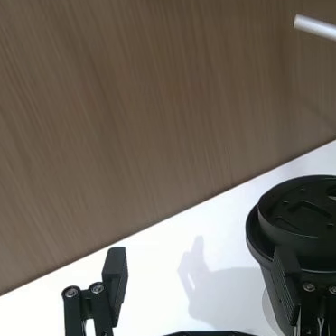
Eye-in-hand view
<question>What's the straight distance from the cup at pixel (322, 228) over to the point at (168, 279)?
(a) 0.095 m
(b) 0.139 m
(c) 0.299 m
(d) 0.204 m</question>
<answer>d</answer>
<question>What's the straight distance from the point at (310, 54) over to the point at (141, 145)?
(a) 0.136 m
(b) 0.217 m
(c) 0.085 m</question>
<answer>b</answer>
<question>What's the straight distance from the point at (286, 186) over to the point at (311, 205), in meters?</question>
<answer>0.027 m</answer>
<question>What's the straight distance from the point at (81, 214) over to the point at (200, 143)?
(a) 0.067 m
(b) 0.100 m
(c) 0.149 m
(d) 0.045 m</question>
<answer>c</answer>
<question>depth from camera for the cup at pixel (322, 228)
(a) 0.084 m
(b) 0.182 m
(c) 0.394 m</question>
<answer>b</answer>
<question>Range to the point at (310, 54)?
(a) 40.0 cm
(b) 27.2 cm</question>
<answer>a</answer>
